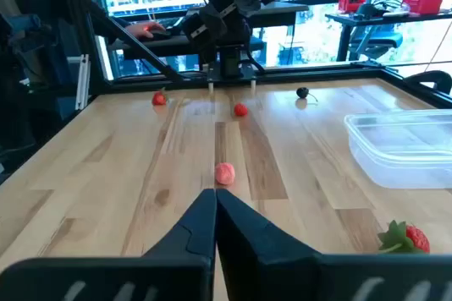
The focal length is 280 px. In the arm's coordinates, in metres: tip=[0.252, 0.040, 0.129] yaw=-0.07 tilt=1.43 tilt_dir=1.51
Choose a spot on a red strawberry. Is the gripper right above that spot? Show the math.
Red strawberry: at (403, 240)
Spot straight below the gripper: below the image
Error right in the image ≈ 0.163 m
Error up in the image ≈ 0.082 m
Image right, in the arm's axes = (cos(yaw), sin(yaw)) = (cos(-0.07), sin(-0.07)) = (0.998, -0.070)
Image up, in the arm's axes = (-sin(yaw), cos(yaw)) = (0.070, 0.998)
Move = error right × image right + error up × image up = 0.163 × (0.998, -0.070) + 0.082 × (0.070, 0.998) = (0.168, 0.070) m
Goal = tip + move = (0.252, 0.040) + (0.168, 0.070) = (0.420, 0.110) m
Distance to move = √(0.168² + 0.070²) = 0.182 m
Lined up (within 0.02 m)? 0.182 ≥ 0.02, so no
